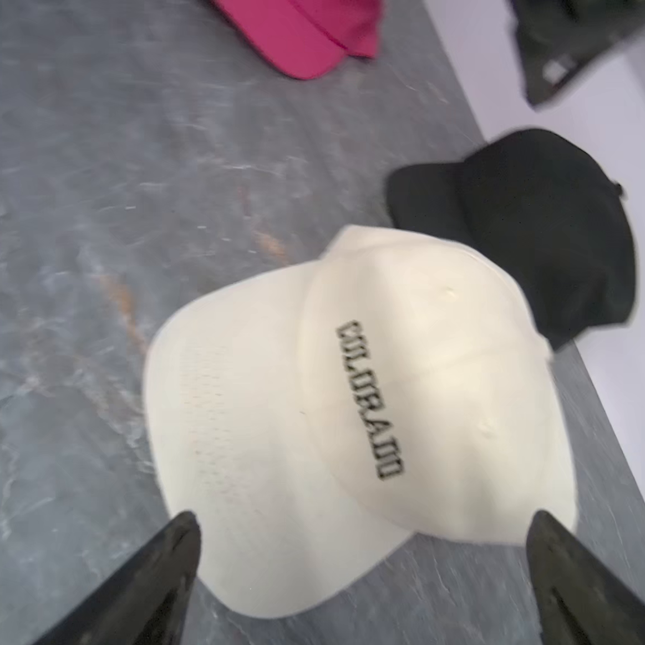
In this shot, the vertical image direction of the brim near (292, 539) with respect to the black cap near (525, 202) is down.
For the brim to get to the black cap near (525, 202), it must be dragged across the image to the right.
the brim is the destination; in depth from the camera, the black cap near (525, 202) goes closer
